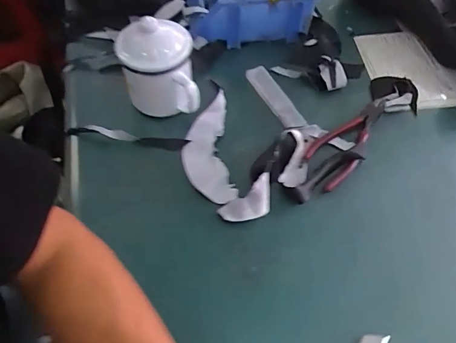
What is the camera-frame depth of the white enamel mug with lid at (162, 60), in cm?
47.6
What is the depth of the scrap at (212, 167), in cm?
45.7
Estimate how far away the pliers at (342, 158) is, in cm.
47.9
